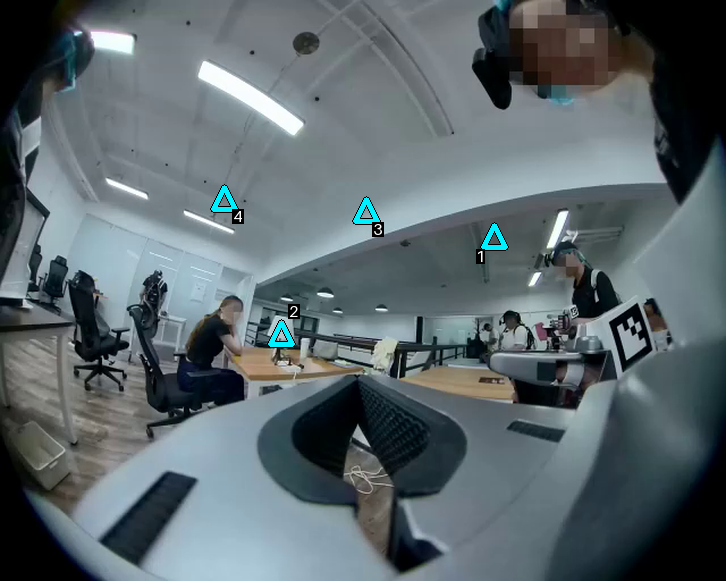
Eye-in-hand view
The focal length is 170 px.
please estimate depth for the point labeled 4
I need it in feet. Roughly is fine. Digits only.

10

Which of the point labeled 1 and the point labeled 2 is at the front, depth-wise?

point labeled 2

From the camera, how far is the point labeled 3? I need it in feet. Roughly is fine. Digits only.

7

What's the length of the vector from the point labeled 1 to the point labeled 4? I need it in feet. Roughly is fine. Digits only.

21

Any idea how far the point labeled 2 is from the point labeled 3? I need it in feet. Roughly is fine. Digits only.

6

